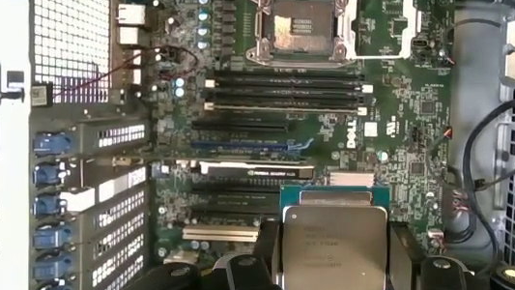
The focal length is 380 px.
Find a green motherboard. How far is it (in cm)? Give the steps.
Location: (295, 100)
Edge pixels: (152, 97), (449, 97)
Apparent size = 449 - 152 = 297 px
Physical size ~ 28.2 cm
Depth = focal length * physical size / apparent size = 380 * 28.2 / 297 = 36.1 cm
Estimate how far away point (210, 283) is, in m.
0.106
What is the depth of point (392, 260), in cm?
14.9
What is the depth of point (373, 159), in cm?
36.3
